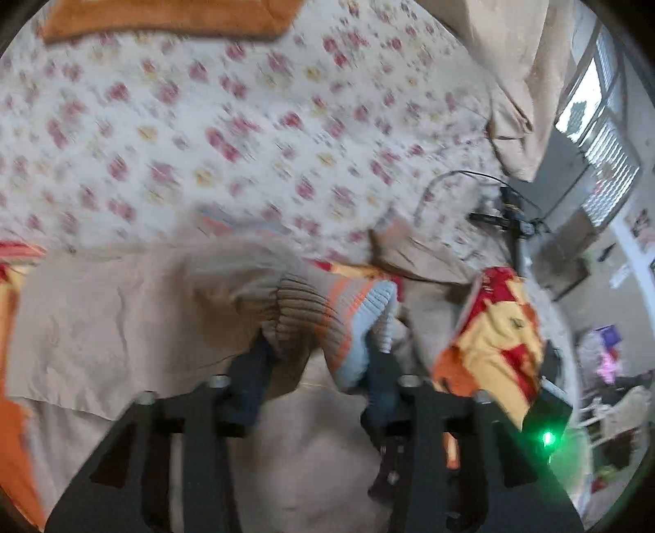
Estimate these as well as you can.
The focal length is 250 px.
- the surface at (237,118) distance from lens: 28 centimetres
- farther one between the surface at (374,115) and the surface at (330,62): the surface at (374,115)
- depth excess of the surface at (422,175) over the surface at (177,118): 19 centimetres
